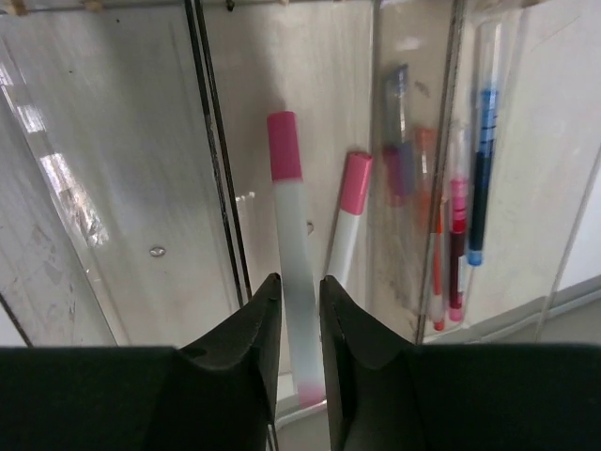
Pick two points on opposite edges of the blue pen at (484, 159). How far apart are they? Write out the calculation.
True span: about 14.4 cm
Edge pixels: (479, 265), (491, 20)
Apparent span = sqrt((491 - 479)^2 + (265 - 20)^2) = 245 px
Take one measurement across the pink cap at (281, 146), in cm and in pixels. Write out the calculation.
True span: about 1.1 cm
Edge pixels: (269, 147), (297, 145)
Apparent span = sqrt((297 - 269)^2 + (147 - 145)^2) = 28 px
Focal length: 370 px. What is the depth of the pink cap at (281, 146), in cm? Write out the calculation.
Depth = focal length * true span / apparent span = 370 * 1.1 / 28 = 14.5 cm
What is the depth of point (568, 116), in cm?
21.4
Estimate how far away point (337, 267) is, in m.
0.218
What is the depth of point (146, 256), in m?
0.189
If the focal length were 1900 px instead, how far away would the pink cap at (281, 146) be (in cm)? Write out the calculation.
Depth = focal length * true span / apparent span = 1900 * 1.1 / 28 = 74.6 cm
